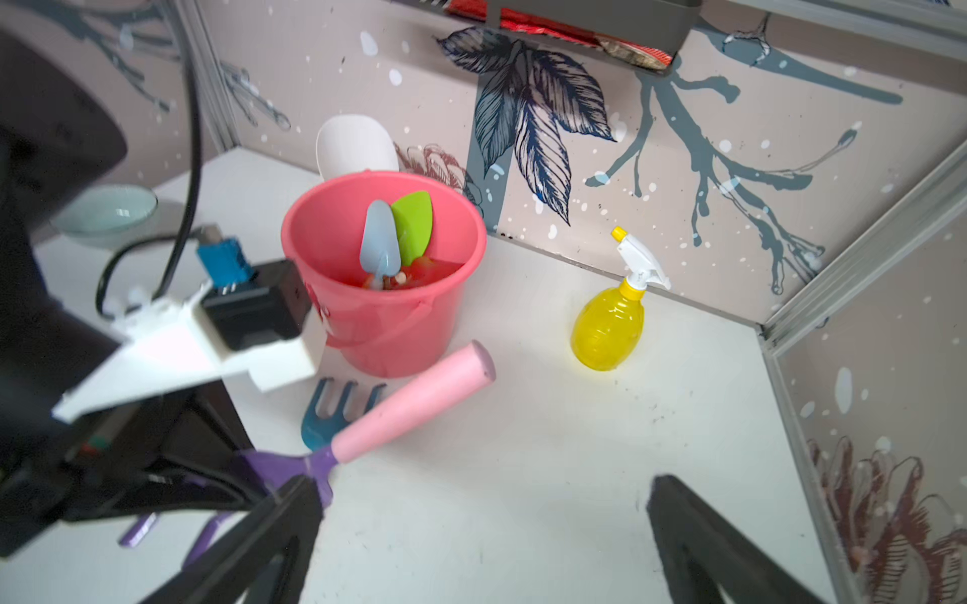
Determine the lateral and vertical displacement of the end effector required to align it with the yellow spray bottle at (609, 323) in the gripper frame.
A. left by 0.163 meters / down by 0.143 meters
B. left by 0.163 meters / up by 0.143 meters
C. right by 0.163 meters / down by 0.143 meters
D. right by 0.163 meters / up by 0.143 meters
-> C.
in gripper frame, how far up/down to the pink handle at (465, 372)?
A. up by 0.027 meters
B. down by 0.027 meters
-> B.
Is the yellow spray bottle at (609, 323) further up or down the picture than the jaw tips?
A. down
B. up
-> B.
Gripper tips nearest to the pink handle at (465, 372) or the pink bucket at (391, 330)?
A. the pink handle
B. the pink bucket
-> A.
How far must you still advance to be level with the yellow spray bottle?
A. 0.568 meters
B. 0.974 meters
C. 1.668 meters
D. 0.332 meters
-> D.
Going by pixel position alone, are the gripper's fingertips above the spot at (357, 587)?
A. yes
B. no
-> A.
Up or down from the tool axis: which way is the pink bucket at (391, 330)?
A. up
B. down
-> B.
